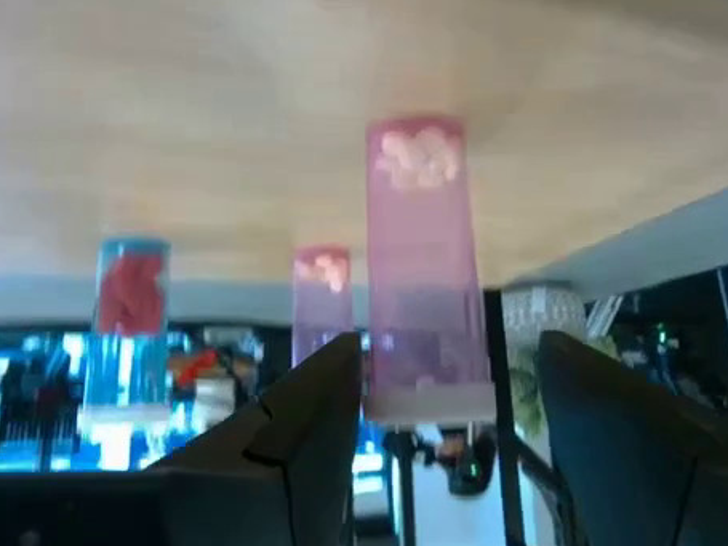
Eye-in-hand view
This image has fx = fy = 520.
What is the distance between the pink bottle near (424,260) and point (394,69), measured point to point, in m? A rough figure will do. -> About 0.04 m, straight-line.
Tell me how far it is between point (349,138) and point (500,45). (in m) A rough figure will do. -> Roughly 0.04 m.
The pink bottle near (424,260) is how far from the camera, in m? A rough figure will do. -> Estimated at 0.11 m.
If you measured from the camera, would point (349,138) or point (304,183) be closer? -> That would be point (349,138).
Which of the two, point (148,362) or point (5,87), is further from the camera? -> That's point (148,362).
